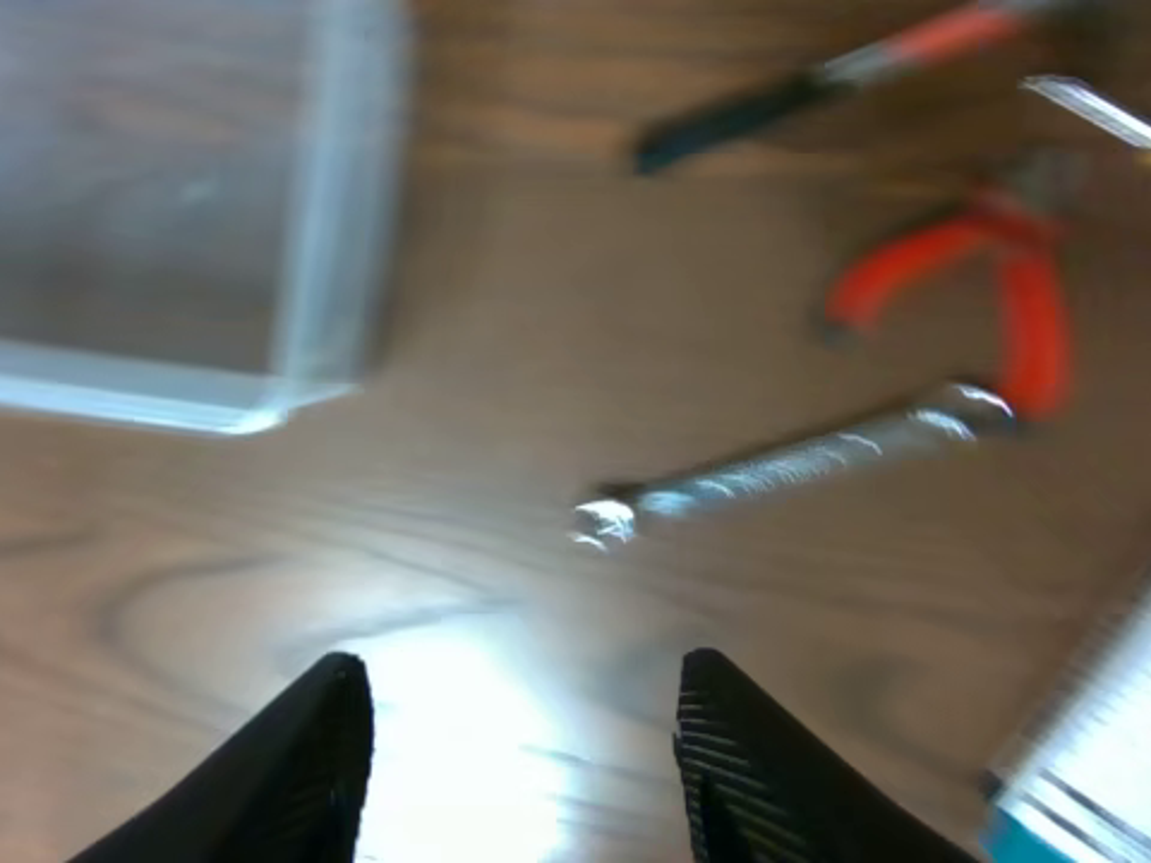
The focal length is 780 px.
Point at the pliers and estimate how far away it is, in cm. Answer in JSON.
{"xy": [1005, 224], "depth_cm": 29.2}
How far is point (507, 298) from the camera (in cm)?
32.4
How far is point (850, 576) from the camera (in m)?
0.308
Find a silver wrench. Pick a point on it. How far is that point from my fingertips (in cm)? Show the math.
Where the fingertips would meet: pixel (509, 714), depth ~ 9.5 cm
Silver wrench: pixel (957, 415), depth ~ 29.7 cm
Forward = object depth - fingertip depth = 29.7 - 9.5 = 20.2 cm
Right of the fingertips ~ 17.2 cm
Down from the fingertips ~ -4.0 cm
Distance = sqrt(forward**2 + right**2 + down**2) = sqrt(20.2**2 + 17.2**2 + (-4.0)**2) = 26.8 cm
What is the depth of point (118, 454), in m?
0.355
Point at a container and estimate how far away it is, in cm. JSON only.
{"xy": [73, 183], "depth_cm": 35.2}
